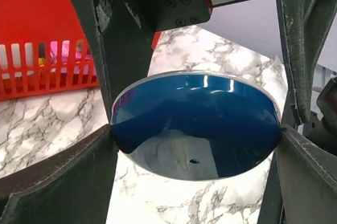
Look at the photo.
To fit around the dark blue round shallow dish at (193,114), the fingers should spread 6.7 cm.
